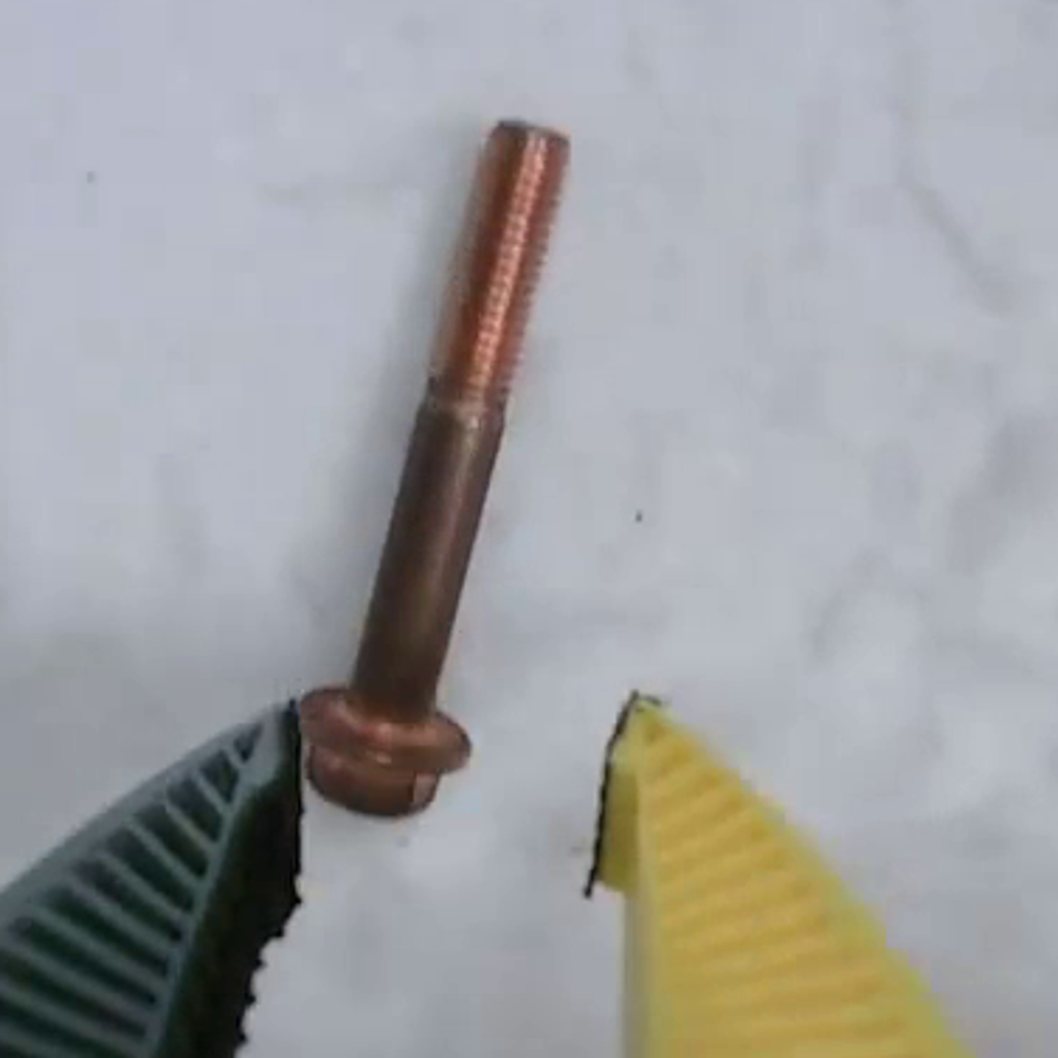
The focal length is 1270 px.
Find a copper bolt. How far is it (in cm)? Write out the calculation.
Position in the image: (381, 747)
Opposite edges: (371, 810), (481, 150)
Apparent size = √((481 - 371)² + (810 - 150)²) = 669 px
Physical size ≈ 8.0 cm
Depth = focal length · physical size / apparent size = 1270 · 8.0 / 669 = 15.2 cm
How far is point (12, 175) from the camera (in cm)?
15.6
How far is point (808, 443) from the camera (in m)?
0.155
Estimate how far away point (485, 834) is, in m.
0.170
